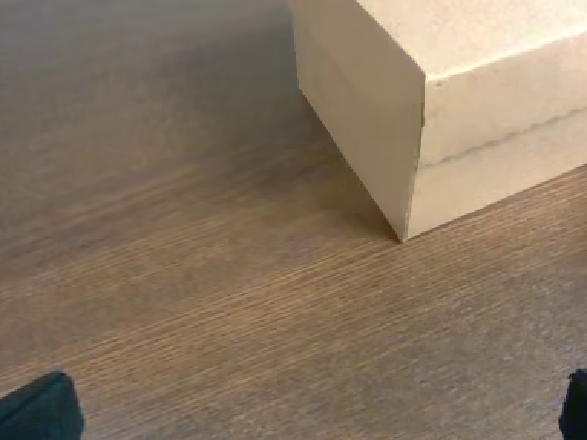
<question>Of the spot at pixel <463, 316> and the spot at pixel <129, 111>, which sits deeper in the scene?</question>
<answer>the spot at pixel <129, 111></answer>
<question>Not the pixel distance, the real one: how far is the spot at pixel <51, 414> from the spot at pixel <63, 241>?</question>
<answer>approx. 18.9 centimeters</answer>
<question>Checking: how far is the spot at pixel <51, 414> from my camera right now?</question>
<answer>approx. 8.9 centimeters</answer>
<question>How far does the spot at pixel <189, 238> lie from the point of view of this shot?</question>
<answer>approx. 25.5 centimeters</answer>
